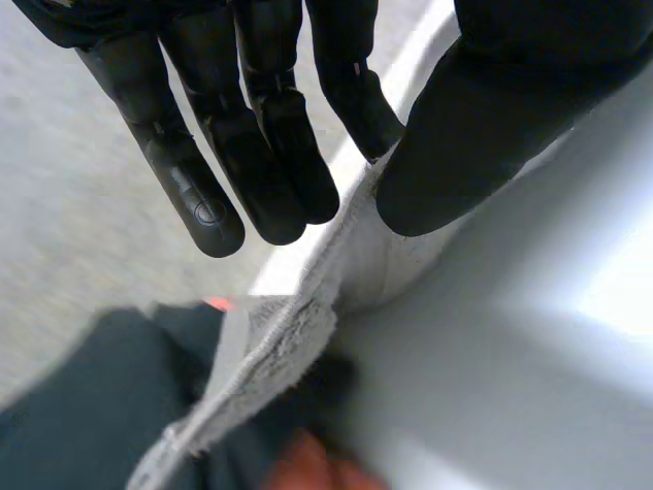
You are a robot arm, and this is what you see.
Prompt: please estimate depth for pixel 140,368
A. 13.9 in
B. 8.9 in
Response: B. 8.9 in

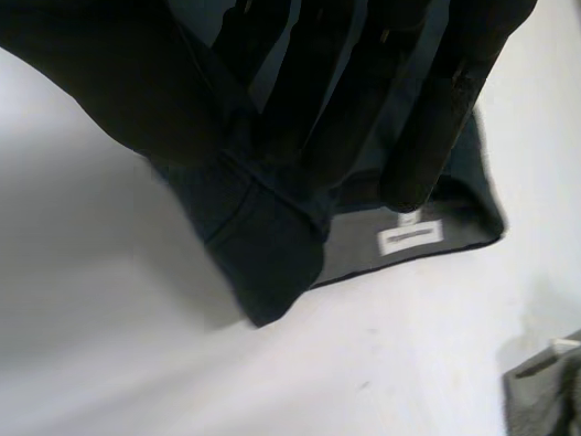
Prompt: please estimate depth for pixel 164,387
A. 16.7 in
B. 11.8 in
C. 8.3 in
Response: C. 8.3 in

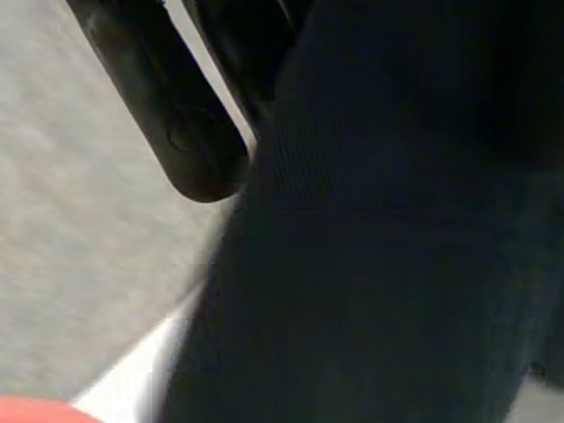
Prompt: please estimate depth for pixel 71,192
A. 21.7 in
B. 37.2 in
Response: A. 21.7 in

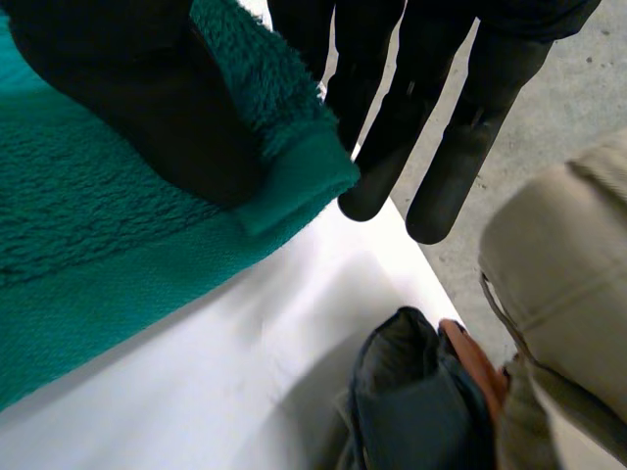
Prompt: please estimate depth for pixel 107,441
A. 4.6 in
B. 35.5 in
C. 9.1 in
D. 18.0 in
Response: A. 4.6 in

